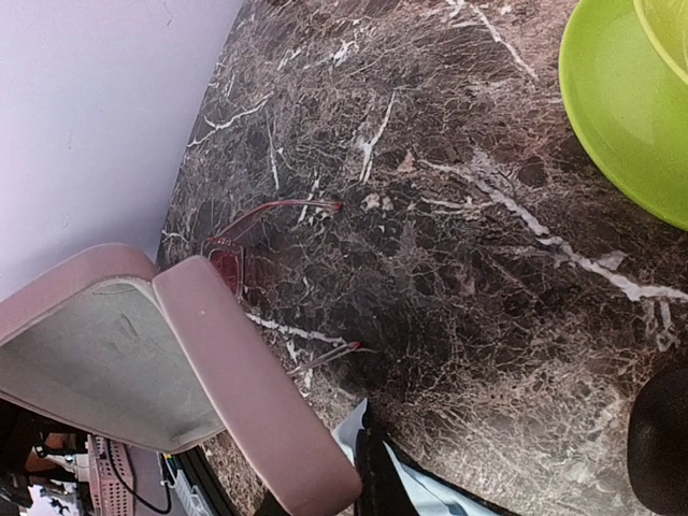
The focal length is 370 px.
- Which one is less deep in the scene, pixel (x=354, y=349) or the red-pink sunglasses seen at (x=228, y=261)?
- Pixel (x=354, y=349) is closer to the camera.
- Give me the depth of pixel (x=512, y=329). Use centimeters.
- Approximately 16.2 cm.
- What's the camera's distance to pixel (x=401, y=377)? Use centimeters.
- Pixel (x=401, y=377) sits about 20.5 cm away.
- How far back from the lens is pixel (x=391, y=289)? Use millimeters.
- Roughly 221 mm from the viewpoint.
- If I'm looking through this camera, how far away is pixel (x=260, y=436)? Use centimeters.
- 6.0 cm from the camera.
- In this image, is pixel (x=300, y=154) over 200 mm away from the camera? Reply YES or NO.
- YES
